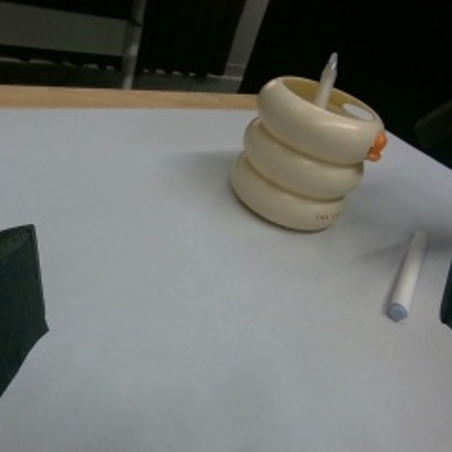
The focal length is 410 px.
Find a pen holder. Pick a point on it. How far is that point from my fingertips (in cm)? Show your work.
Where the fingertips would meet: at (240, 250), depth ≈ 11.2 cm
Pen holder: at (309, 144), depth ≈ 28.8 cm
Forward = object depth - fingertip depth = 28.8 - 11.2 = 17.6 cm
Right of the fingertips ≈ 6.6 cm
Down from the fingertips ≈ -6.5 cm
Straight-line distance = √(forward² + right² + down²) = √(17.6² + 6.6² + (-6.5)²) = 19.9 cm
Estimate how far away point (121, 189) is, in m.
0.314
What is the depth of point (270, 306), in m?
0.258
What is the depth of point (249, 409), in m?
0.196
